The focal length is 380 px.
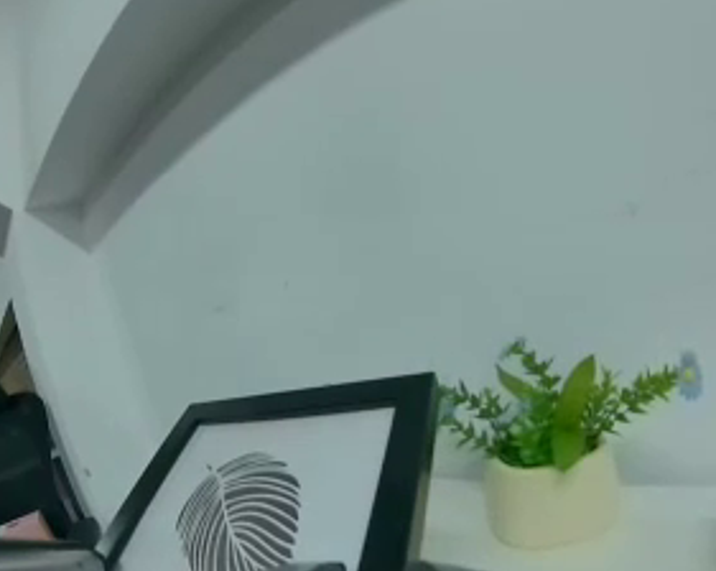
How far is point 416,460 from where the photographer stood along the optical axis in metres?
0.127

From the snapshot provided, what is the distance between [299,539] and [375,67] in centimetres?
47.9

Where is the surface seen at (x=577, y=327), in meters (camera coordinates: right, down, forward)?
(0.217, 0.035, 0.347)

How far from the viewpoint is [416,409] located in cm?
14.4

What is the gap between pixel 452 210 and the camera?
41.2 cm

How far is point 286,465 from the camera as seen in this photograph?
14.1 cm

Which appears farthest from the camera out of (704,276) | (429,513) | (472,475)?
(472,475)

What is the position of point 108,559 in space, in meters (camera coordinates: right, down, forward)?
(-0.115, 0.116, 0.126)

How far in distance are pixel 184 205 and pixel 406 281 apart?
0.465 metres

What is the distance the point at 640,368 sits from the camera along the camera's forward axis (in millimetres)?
312

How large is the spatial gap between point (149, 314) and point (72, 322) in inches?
12.00

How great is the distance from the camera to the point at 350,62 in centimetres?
45.9

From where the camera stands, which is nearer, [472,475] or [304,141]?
[472,475]

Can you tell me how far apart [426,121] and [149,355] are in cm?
80.9

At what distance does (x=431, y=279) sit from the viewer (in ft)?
1.422

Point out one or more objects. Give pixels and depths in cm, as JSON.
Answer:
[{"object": "cream pot", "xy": [556, 503], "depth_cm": 25.4}]

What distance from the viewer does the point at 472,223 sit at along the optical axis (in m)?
0.400

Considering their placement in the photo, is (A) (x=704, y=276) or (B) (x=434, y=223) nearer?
(A) (x=704, y=276)
